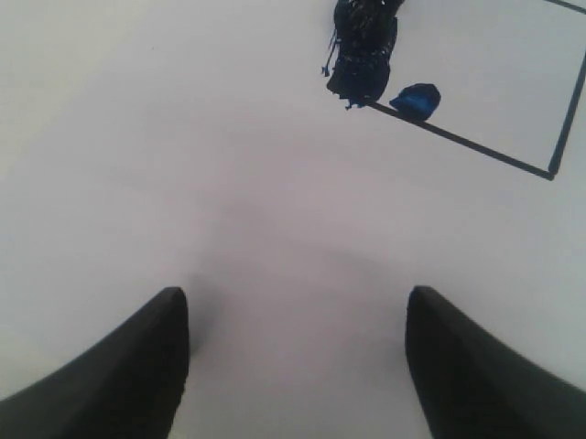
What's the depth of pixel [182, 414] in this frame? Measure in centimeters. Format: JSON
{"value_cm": 12.2}

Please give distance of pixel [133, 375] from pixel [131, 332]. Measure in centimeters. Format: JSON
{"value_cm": 1.0}

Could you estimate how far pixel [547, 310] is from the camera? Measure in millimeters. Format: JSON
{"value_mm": 132}

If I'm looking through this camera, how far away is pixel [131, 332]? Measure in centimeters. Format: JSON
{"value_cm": 9.2}

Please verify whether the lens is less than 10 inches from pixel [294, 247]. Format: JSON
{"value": true}

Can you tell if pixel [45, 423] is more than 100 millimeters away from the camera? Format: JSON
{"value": false}

